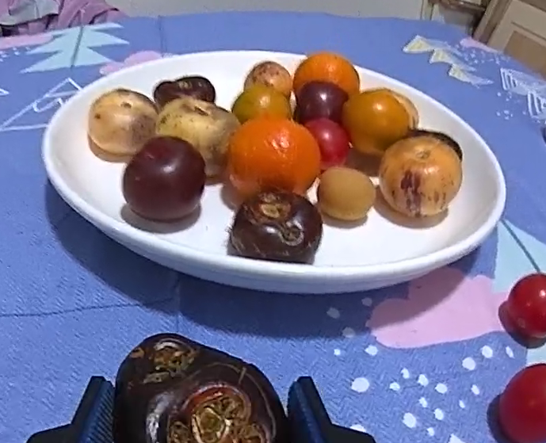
**What's the z-distance of the surface at column 25, row 22 from the camera? Roughly is fine.**
892mm

**What's the z-distance of the surface at column 61, row 295 from the camera? Roughly is fine.**
193mm

**What's the z-distance of the surface at column 543, row 394 from the camera? Roughly is fine.**
153mm

